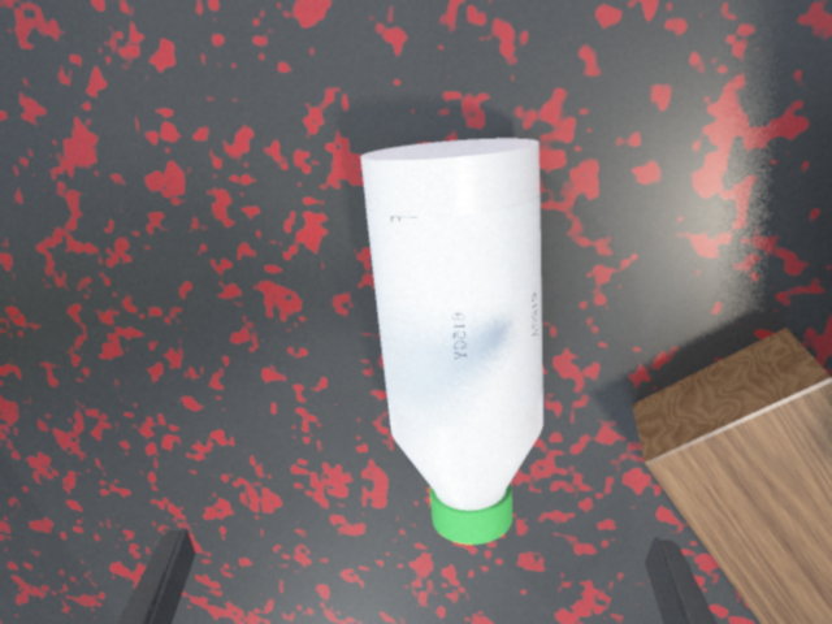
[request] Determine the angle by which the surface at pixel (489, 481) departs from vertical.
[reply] ~51 deg.
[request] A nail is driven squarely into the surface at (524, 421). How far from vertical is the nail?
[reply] ~55 deg.
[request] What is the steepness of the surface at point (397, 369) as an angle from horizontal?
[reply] ~42 deg.
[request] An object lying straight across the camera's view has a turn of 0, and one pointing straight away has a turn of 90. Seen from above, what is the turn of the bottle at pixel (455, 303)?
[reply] ~85 deg.
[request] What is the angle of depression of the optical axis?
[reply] ~66 deg.
